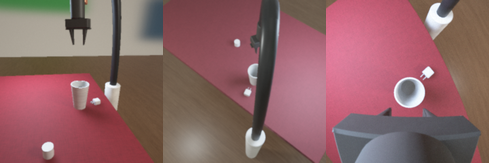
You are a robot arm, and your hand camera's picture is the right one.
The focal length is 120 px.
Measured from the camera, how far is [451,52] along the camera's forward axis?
3.490 feet

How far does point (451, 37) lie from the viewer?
1.052 m

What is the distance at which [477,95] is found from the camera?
1.106 m

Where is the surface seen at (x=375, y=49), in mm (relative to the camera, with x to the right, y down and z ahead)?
(-112, -112, 409)

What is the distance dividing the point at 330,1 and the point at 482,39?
1.711 metres

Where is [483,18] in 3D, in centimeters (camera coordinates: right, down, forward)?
(84.8, -69.9, 104.1)

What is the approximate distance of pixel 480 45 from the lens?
1065 millimetres

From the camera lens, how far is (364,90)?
420mm

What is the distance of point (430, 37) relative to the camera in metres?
0.411

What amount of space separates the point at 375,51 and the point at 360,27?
112 millimetres

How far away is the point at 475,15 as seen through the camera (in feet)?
3.400

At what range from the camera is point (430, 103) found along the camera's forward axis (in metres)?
0.430

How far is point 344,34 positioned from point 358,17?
0.084 m

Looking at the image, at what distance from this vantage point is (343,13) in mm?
391

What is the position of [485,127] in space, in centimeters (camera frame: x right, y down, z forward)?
(90.7, 53.2, 114.4)
